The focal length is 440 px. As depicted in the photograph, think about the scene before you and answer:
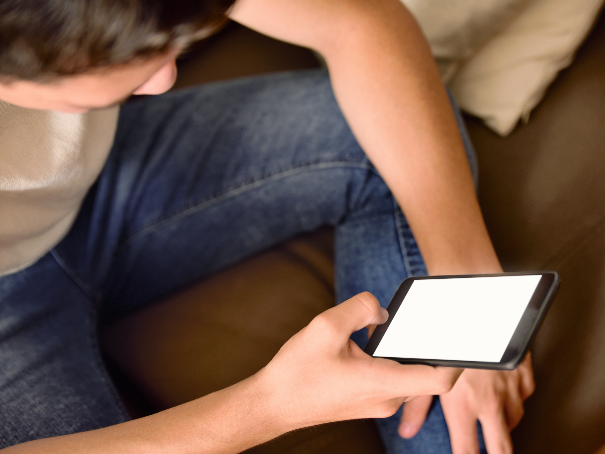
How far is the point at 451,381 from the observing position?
429mm

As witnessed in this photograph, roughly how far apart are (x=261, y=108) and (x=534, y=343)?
0.57 meters

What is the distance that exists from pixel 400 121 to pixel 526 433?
0.48 meters

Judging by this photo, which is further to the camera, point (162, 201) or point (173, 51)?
point (162, 201)

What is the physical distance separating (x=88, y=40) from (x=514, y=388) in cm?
63

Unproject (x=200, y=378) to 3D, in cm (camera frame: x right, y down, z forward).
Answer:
(-15, 23, 68)

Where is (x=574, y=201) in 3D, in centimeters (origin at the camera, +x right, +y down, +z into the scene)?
(42, -4, 67)

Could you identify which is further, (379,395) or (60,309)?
(60,309)

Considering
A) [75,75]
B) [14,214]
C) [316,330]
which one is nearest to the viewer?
[75,75]

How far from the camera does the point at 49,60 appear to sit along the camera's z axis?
32 cm

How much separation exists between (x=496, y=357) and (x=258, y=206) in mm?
435

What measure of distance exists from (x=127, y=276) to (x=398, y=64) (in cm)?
55

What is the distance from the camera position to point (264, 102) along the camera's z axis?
0.78m

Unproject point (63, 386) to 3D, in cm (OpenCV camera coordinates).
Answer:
(-31, 21, 58)

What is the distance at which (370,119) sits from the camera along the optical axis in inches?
26.3

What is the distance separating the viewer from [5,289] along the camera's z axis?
62cm

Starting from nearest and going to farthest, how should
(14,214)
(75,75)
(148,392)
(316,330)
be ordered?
(75,75)
(316,330)
(14,214)
(148,392)

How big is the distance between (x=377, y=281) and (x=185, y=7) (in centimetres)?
45

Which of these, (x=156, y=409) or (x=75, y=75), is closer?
(x=75, y=75)

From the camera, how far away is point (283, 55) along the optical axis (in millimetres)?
1046

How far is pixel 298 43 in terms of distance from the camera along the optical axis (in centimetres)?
70

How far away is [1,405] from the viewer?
55 cm

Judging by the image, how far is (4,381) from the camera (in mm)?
562
